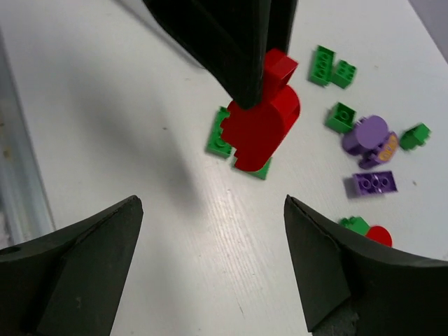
Input: Swinging the camera to the right, is the purple brick at x=380, y=182 lost from view later or earlier than the middle of the current shot?
A. later B. earlier
Output: A. later
Input: With y pointing up, when moving the mouse from the purple brick at x=380, y=182 to the green lego at x=341, y=117, is the vertical offset negative or positive?
A. positive B. negative
Output: A. positive
Input: Should a rope on the green brick at x=344, y=73 be pulled rightwards to centre it in the frame?
A. yes B. no
Output: B. no
